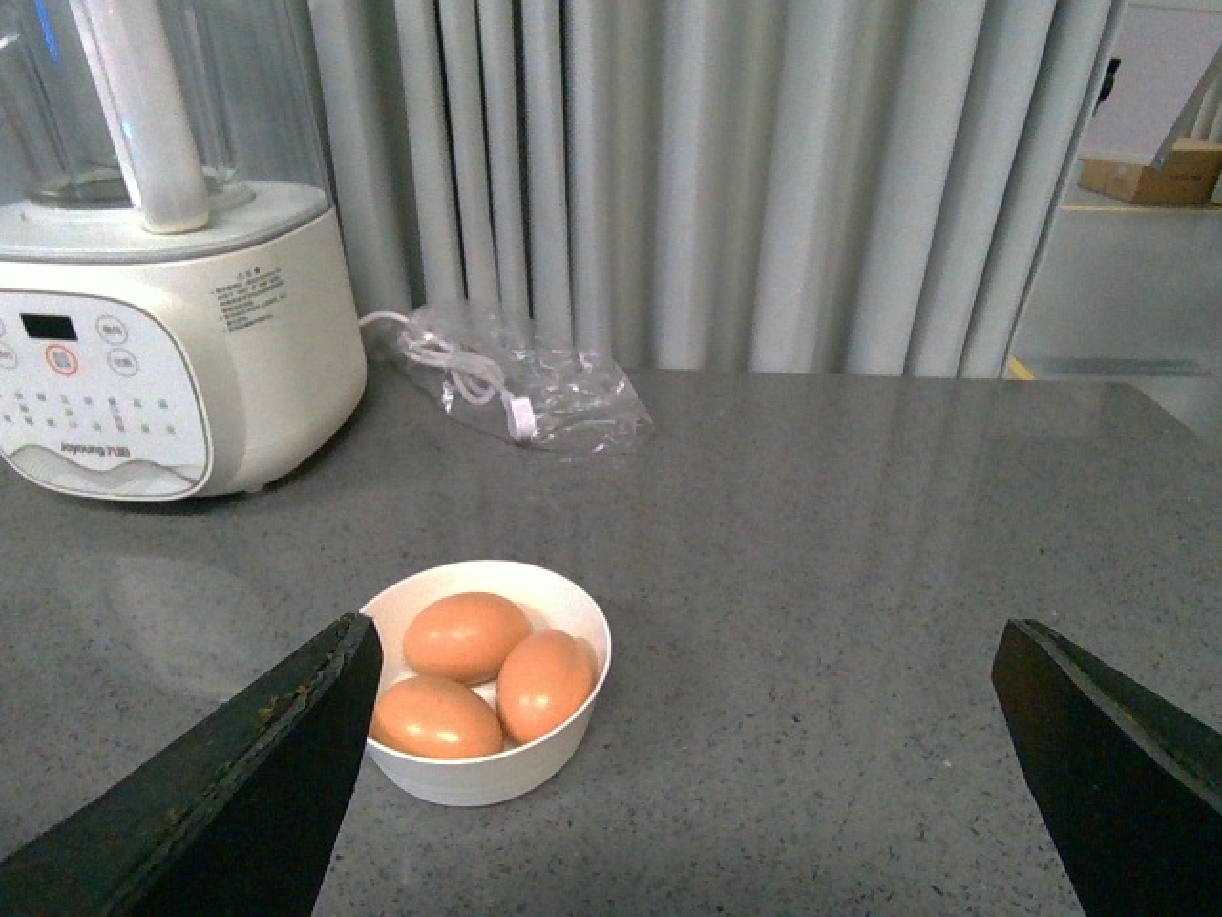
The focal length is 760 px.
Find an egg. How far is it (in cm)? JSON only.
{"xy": [464, 635], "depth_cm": 34.4}
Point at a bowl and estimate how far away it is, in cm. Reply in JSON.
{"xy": [554, 600], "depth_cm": 36.7}
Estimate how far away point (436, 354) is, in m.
0.645
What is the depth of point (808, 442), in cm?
58.4
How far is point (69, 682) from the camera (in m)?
0.370
